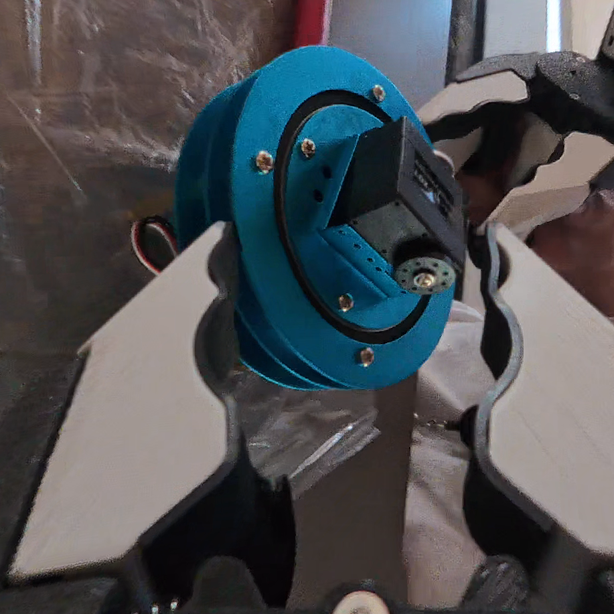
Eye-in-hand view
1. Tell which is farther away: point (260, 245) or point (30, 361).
Point (30, 361)
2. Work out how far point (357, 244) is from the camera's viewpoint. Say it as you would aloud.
One hundred seventy millimetres
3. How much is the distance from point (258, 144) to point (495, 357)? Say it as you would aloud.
Ninety-three millimetres
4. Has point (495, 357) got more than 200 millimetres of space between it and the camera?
No
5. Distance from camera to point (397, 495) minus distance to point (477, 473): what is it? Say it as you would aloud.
Two hundred thirty-four millimetres
